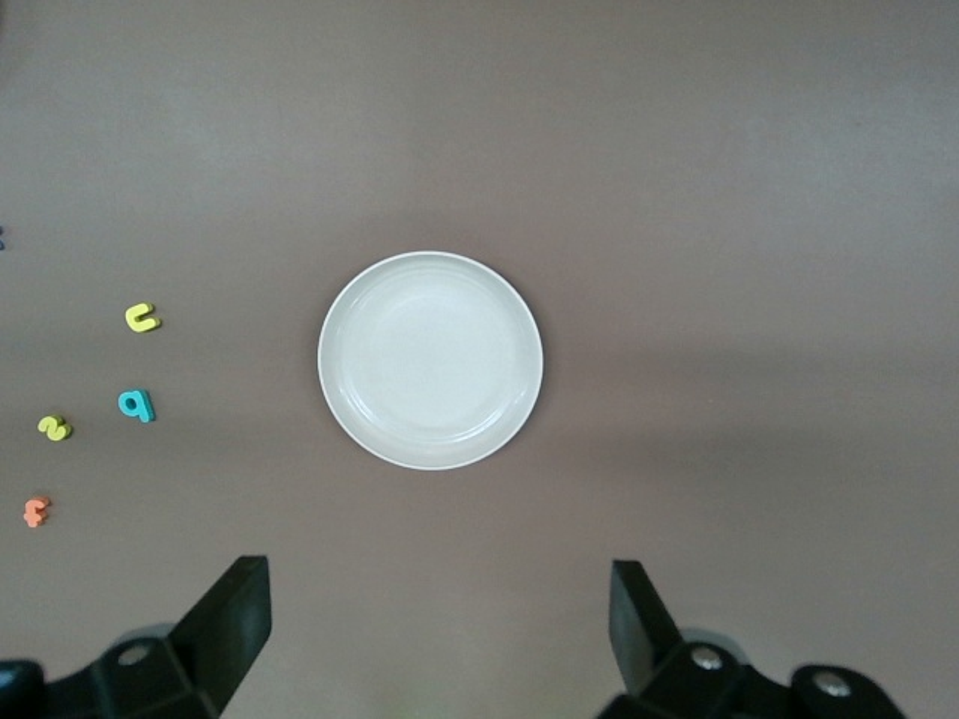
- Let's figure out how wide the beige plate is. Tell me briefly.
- My estimate is 20.2 cm.
